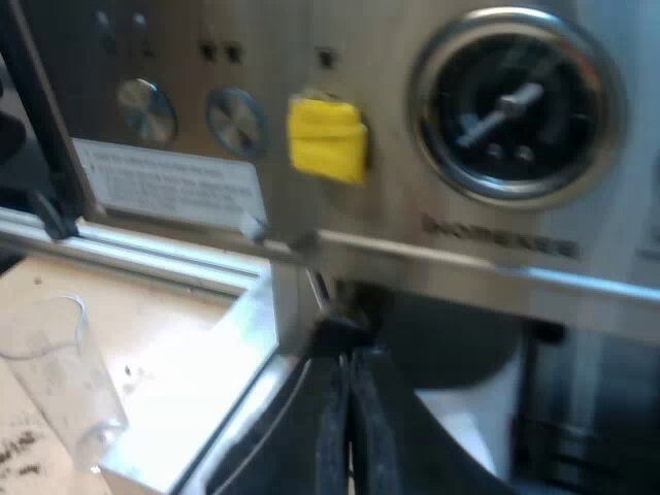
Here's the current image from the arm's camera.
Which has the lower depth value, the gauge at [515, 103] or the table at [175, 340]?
gauge

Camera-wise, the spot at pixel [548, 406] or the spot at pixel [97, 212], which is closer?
spot at pixel [97, 212]

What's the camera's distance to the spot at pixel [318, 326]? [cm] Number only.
21.9

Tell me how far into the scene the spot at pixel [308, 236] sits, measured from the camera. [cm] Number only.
19.1

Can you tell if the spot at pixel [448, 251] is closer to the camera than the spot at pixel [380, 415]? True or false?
False.

